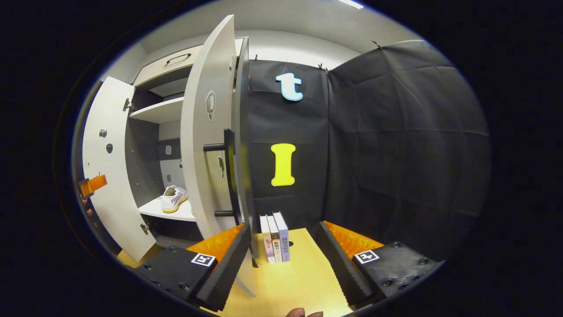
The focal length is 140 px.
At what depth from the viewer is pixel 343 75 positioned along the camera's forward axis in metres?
0.791

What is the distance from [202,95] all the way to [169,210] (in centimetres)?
50.3

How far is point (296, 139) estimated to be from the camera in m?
0.973

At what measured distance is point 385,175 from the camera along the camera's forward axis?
58.9 cm

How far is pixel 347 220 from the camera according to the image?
33.22 inches

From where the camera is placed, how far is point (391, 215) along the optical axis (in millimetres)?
527

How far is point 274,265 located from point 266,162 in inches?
27.87

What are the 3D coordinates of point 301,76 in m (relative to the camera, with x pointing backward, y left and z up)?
(-0.934, -0.158, 0.781)

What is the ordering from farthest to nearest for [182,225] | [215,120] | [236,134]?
[182,225]
[236,134]
[215,120]

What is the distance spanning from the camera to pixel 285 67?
89.2 cm

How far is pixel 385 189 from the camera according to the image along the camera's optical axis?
1.921 feet

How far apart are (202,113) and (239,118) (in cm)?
22.4

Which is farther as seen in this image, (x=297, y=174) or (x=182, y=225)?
(x=297, y=174)

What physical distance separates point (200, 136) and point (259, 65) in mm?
1060

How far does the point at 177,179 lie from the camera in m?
0.600

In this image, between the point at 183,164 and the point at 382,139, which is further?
the point at 382,139

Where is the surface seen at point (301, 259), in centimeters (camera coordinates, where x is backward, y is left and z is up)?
(-53.4, -9.7, -54.9)

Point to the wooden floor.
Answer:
[290,281]
